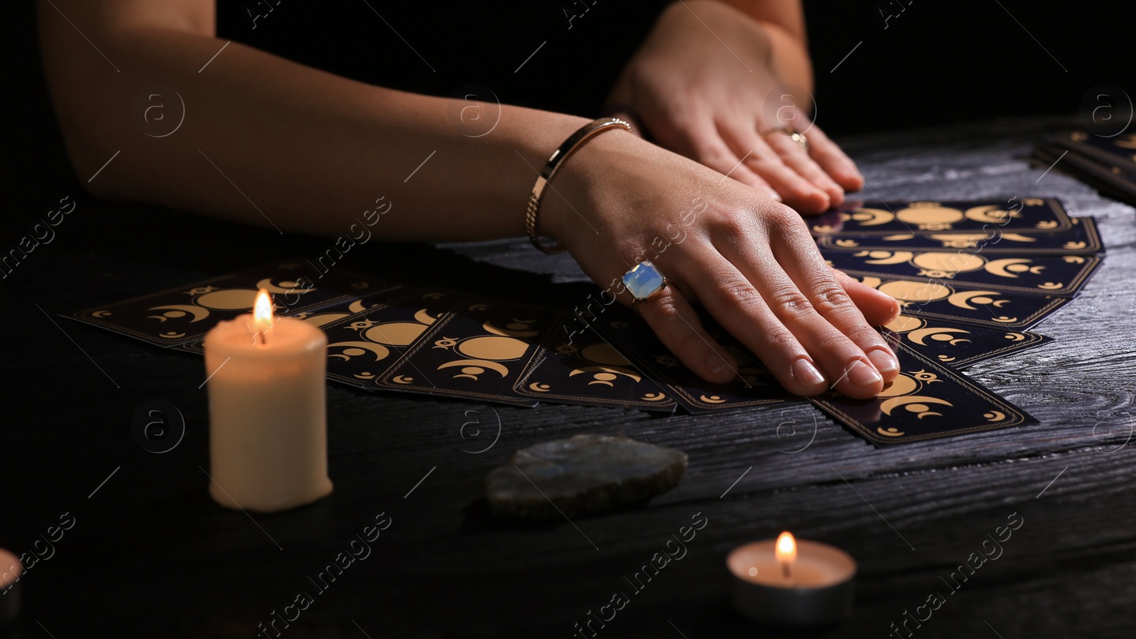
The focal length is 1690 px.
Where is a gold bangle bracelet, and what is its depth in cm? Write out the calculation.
Pixel: (553, 169)
Edge pixels: (528, 235), (596, 119)
Span in the image = sqrt((596 - 528)^2 + (235 - 119)^2) = 134 px
Actual span: about 5.5 cm
Distance = focal length * actual span / span in the image = 1690 * 5.5 / 134 = 69.4 cm
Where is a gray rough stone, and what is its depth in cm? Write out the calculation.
Pixel: (581, 475)
Edge pixels: (486, 488), (688, 463)
Span in the image = sqrt((688 - 486)^2 + (488 - 463)^2) = 204 px
Actual span: about 6.3 cm
Distance = focal length * actual span / span in the image = 1690 * 6.3 / 204 = 52.2 cm
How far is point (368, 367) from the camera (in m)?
0.600
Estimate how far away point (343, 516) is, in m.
0.511
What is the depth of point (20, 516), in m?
0.510
